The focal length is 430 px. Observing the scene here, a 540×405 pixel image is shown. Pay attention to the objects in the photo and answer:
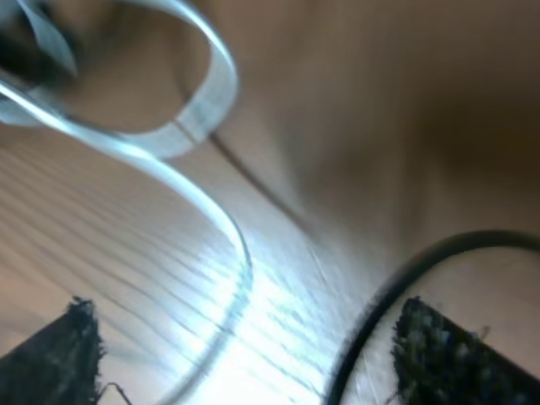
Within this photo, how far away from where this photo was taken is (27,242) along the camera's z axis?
0.647ft

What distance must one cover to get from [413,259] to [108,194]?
12.4 centimetres

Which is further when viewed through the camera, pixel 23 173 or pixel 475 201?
pixel 23 173

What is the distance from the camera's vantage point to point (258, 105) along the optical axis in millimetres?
158

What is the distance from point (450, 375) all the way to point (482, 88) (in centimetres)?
9.7

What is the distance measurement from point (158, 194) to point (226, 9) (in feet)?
0.251

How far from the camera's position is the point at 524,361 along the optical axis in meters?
0.144

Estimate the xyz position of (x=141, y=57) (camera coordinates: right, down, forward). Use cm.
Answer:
(-5.2, -5.9, 16.9)

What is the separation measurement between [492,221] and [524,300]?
0.087ft

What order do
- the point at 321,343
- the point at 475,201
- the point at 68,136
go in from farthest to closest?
the point at 68,136 > the point at 321,343 > the point at 475,201

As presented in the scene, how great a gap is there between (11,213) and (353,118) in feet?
0.539

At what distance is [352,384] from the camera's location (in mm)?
160

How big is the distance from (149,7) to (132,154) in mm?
60

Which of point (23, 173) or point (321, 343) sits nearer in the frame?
point (321, 343)

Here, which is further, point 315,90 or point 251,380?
point 251,380

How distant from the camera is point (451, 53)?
0.454 feet

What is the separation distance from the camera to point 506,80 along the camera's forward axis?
0.135 meters

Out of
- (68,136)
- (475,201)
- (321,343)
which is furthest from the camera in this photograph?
(68,136)

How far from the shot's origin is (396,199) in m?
0.149

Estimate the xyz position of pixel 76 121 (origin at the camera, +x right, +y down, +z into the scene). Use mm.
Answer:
(-85, -35, 181)

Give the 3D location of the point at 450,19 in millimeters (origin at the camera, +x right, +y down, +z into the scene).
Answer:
(56, -58, 137)

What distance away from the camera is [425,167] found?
14.5cm

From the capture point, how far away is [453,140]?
0.465 ft
